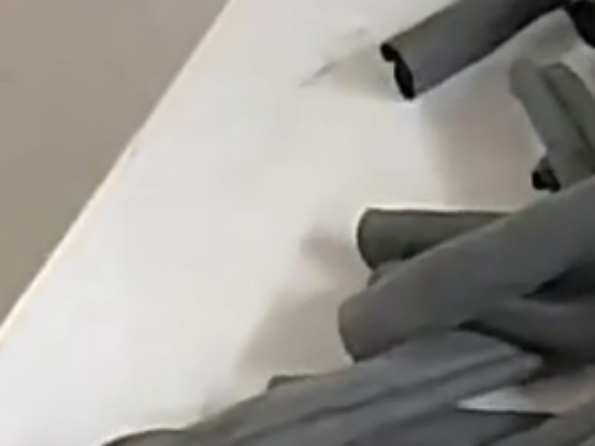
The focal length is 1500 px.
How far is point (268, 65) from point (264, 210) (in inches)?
4.21

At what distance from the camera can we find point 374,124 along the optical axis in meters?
0.721

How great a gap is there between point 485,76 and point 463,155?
0.053 meters

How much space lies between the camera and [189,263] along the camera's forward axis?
65.2 centimetres

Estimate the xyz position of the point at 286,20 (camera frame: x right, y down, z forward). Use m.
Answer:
(-0.005, -0.105, 0.787)

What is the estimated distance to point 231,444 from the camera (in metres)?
0.507

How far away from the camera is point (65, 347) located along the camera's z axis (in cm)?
61.8

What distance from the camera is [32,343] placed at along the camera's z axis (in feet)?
2.030

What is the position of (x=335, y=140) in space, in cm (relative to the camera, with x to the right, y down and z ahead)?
(1.8, -3.9, 71.4)

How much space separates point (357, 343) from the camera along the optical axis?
1.856 ft

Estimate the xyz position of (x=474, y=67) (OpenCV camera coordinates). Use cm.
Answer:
(8.7, -7.7, 73.5)

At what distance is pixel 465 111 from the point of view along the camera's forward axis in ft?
2.362

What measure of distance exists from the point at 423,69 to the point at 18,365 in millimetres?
246

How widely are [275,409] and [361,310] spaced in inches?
2.39

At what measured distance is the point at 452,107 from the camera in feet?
2.375

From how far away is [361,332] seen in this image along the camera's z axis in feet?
1.855
